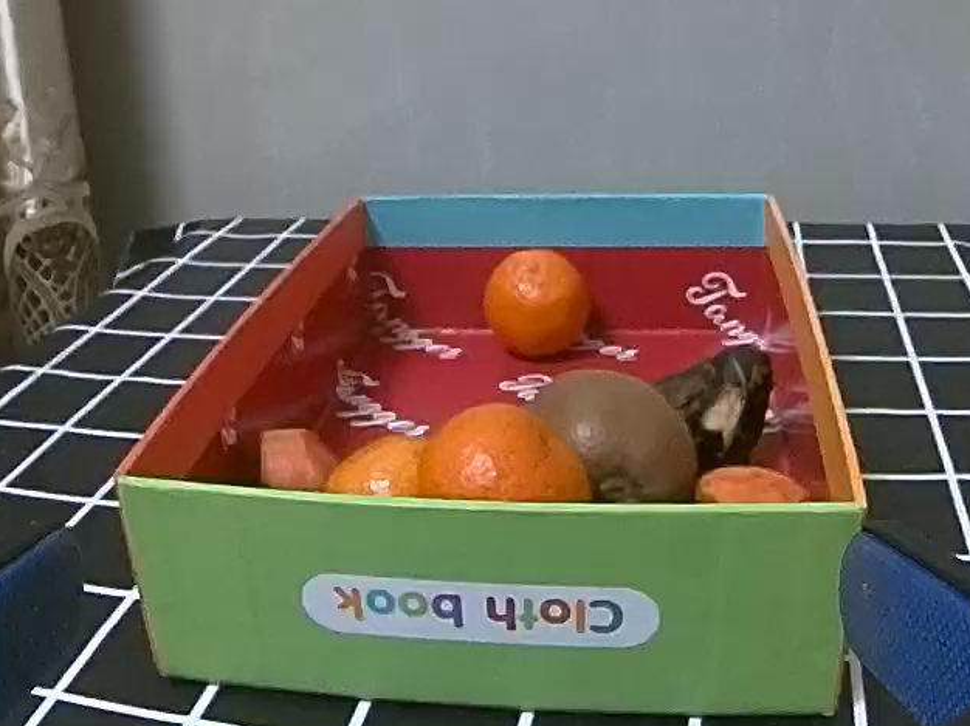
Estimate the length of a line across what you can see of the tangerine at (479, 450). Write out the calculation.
Physical size ~ 3.6 cm
Edge pixels: (423, 448), (577, 455)
Apparent size = sqrt((577 - 423)**2 + (455 - 448)**2) = 154 px
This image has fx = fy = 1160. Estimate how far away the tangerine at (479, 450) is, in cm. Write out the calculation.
Distance from the camera = focal length * physical size / apparent size = 1160 * 3.6 / 154 = 27.1 cm
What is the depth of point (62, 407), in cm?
42.8
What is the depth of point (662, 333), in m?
0.460
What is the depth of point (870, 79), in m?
0.599
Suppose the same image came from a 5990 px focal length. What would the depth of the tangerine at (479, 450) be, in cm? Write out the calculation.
Distance from the camera = focal length * physical size / apparent size = 5990 * 3.6 / 154 = 140.0 cm
